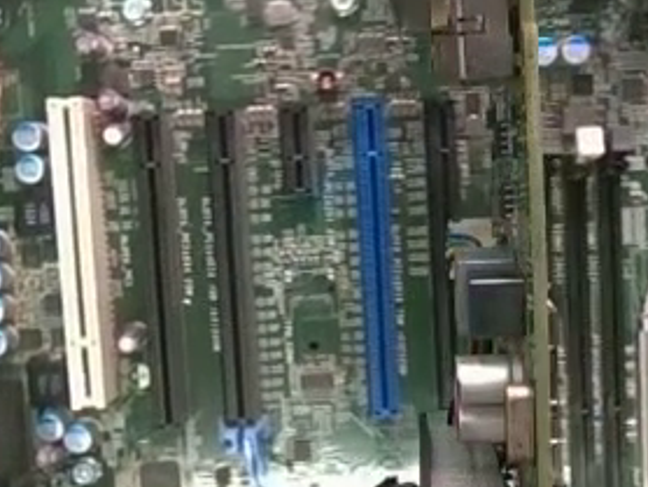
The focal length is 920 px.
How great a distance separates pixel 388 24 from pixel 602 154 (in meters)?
0.072

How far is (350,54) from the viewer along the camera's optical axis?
0.867ft

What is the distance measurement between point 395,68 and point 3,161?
0.115 m

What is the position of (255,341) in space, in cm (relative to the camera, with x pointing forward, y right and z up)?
(27.2, -1.9, -2.8)

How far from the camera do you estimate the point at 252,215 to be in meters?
0.270

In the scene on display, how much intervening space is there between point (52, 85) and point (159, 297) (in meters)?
0.067

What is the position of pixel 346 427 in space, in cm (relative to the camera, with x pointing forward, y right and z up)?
(27.3, 0.7, -5.4)

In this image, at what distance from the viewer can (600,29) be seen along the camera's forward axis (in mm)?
260

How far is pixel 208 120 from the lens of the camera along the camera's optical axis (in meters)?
0.260

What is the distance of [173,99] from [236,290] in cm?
5.8

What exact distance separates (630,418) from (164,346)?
0.457ft

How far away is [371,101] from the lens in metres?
0.263

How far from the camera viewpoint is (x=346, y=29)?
0.866 ft

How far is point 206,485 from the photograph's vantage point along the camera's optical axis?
277mm

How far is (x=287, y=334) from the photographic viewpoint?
0.272 metres

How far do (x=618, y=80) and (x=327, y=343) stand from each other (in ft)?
0.378

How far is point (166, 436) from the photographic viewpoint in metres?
0.276

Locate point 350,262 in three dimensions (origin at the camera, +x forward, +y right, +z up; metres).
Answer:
(0.270, 0.008, -0.005)
